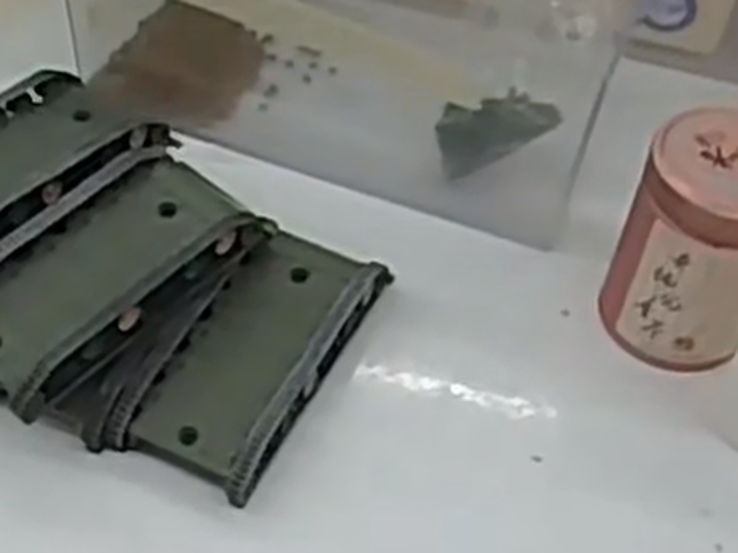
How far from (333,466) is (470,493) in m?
0.04

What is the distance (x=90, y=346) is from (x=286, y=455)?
0.06m

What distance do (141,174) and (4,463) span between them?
0.311 ft

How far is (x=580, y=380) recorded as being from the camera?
379mm

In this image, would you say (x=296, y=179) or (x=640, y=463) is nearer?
(x=640, y=463)

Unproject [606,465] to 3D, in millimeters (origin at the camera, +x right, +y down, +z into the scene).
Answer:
(66, 53, 360)

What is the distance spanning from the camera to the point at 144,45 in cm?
45.0

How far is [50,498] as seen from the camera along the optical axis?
0.34 m

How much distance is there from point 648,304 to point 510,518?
75 millimetres

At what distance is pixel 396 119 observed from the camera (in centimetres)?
44.8

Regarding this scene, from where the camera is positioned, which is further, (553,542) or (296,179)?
(296,179)

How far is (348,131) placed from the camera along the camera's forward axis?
44.4 centimetres

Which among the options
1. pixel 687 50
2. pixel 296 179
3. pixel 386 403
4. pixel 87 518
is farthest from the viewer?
pixel 687 50

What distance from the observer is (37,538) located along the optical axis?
32.7 cm

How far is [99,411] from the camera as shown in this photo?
13.42 inches

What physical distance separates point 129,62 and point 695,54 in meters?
0.20

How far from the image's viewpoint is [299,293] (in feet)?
1.24

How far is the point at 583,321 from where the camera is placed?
395 mm

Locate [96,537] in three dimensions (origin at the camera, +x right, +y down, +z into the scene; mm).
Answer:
(-73, 69, 329)

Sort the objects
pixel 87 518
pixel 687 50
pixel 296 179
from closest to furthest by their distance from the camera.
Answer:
pixel 87 518 → pixel 296 179 → pixel 687 50

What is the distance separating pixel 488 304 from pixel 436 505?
0.257ft

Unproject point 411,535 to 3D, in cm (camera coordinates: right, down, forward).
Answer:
(1.1, 6.9, 33.8)

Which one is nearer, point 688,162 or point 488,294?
point 688,162
